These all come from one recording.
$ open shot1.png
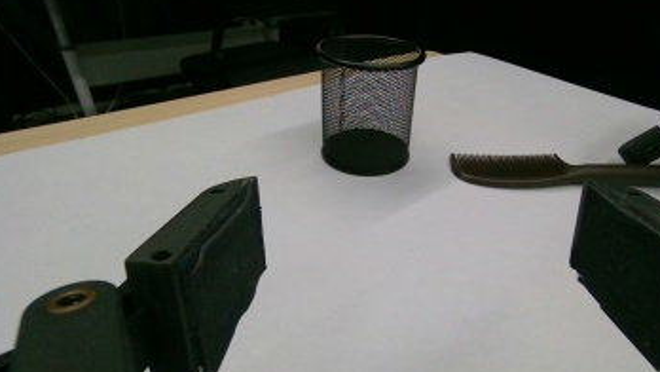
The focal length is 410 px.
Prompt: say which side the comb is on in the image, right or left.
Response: right

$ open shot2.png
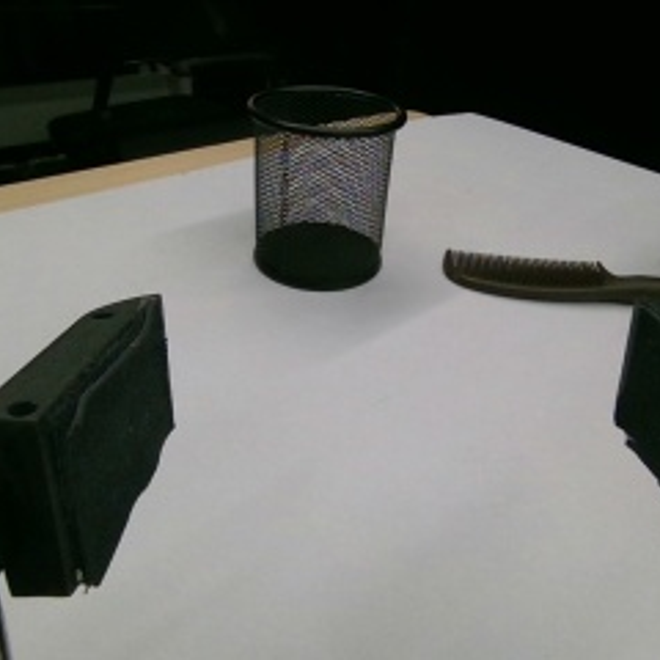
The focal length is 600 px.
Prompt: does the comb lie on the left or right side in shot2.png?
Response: right

